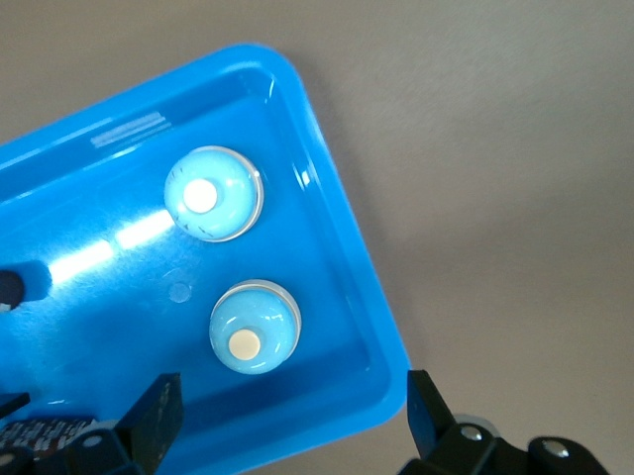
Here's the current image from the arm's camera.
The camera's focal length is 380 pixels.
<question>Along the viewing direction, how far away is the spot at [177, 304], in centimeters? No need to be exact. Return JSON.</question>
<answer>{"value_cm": 28}</answer>
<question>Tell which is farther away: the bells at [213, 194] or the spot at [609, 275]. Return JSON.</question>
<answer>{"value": "spot at [609, 275]"}</answer>
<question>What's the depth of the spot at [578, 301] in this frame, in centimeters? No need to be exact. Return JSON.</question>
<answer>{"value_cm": 28}</answer>
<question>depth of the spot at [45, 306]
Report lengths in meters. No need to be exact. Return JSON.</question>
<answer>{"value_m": 0.28}</answer>
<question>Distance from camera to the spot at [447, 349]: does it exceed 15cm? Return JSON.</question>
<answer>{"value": true}</answer>
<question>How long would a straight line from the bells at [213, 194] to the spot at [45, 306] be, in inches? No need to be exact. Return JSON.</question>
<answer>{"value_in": 7}</answer>
